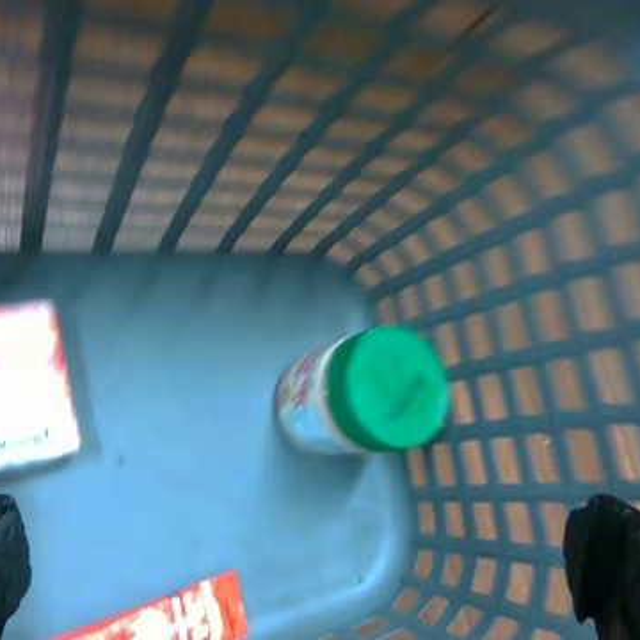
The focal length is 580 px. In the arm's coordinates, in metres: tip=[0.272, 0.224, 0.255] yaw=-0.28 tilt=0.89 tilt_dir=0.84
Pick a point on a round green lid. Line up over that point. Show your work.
Round green lid: at (388, 388)
Going straight down, the gripper lands at: (84, 514)
Offset right in the image ~ 0.130 m
Offset up in the image ~ 0.063 m
Image right, in the arm's axes = (cos(yaw), sin(yaw)) = (cos(-0.28), sin(-0.28)) = (0.961, -0.276)
Image up, in the arm's axes = (-sin(yaw), cos(yaw)) = (0.276, 0.961)
Move = offset right * image right + offset up * image up = 0.130 * (0.961, -0.276) + 0.063 * (0.276, 0.961) = (0.142, 0.025) m
New position = tip + move = (0.272, 0.224) + (0.142, 0.025) = (0.414, 0.249) m
Distance to move = sqrt(0.142**2 + 0.025**2) = 0.144 m
Lined up before moving (within 0.02 m)? 0.144 >= 0.02, so no
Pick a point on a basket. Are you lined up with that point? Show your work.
Basket: at (475, 171)
Going straight down, the gripper lands at: (84, 514)
Offset right in the image ~ 0.149 m
Offset up in the image ~ 0.168 m
Image right, in the arm's axes = (cos(yaw), sin(yaw)) = (cos(-0.28), sin(-0.28)) = (0.961, -0.276)
Image up, in the arm's axes = (-sin(yaw), cos(yaw)) = (0.276, 0.961)
Move = offset right * image right + offset up * image up = 0.149 * (0.961, -0.276) + 0.168 * (0.276, 0.961) = (0.190, 0.120) m
New position = tip + move = (0.272, 0.224) + (0.190, 0.120) = (0.462, 0.344) m
Distance to move = sqrt(0.190**2 + 0.120**2) = 0.225 m
Lined up (within 0.02 m)? 0.225 >= 0.02, so no
